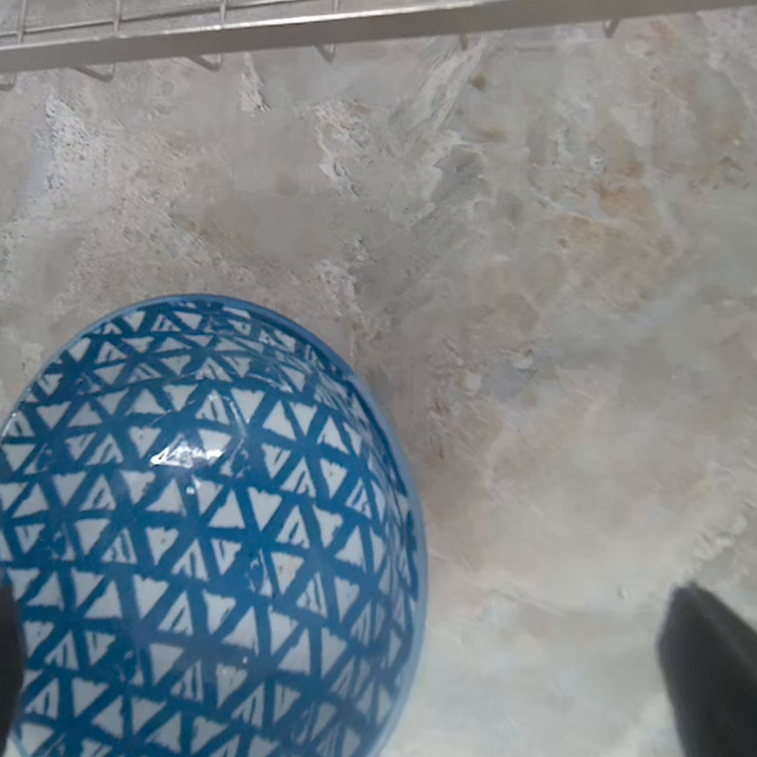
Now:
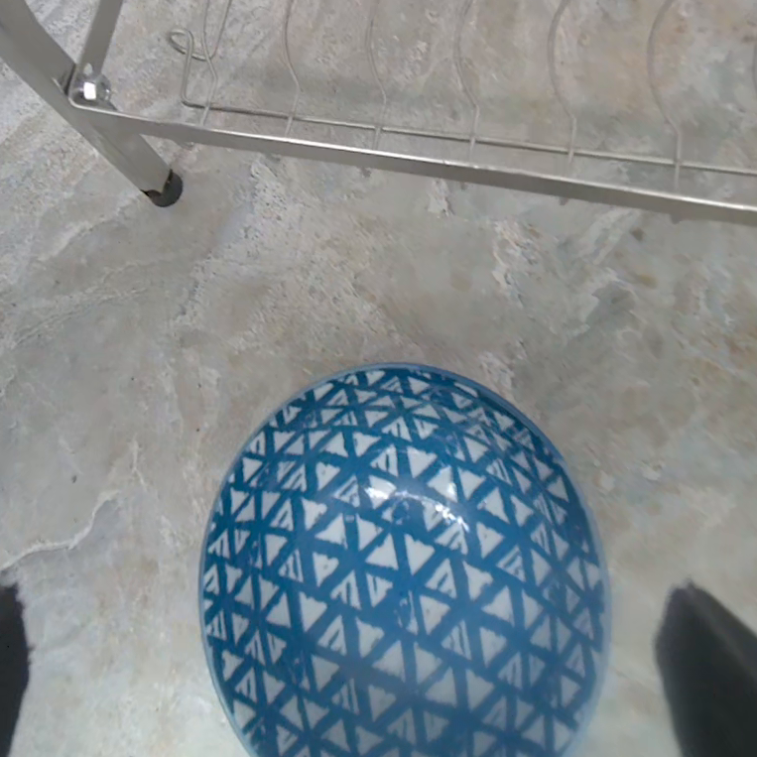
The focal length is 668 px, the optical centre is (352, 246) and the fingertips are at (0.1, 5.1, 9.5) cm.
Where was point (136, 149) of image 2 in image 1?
out of view
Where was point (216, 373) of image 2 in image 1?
[38, 347]
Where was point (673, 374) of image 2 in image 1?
[536, 240]
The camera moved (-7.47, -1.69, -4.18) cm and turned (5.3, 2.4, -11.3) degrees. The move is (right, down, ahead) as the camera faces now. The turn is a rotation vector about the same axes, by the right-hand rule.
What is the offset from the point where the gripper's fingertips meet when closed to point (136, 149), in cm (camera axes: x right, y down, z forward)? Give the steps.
In image 1: out of view, so can't triangulate
Depth ≈ 26.4 cm
Right of the camera ≈ -8.5 cm
Down from the camera ≈ -3.6 cm
Offset = (right, down, depth) - fingertips = (-8.5, -3.6, 26.4) - (0.1, 5.1, 9.5) = (-8.6, -8.7, 16.9) cm
Is that point where the fingertips would close? no
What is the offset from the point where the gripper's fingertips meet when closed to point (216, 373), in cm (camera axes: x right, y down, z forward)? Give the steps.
In image 1: (38, 347)
Lens distortion: small
With the camera's turn undone = (38, 347) rotated by (-5.3, -2.4, 11.3) degrees = (-22, 345)
Disparity in x = -22 - 216 = -238 px
Pixels from centre = -22 - 352 = -374 px
Depth = (focal length * move right - pixels from centre * move ahead) / disparity = (668 * (-7.47) - (-374) * (-4.18)) / (-238) = (-4989.96 - 1563.32) / (-238) = -6553.28 / (-238) = 27.5 cm
Right of the camera ≈ -5.6 cm
Down from the camera ≈ 4.9 cm
Offset = (right, down, depth) - fingertips = (-5.6, 4.9, 27.5) - (0.1, 5.1, 9.5) = (-5.7, -0.2, 18.0) cm
Is that point where the fingertips would close? no
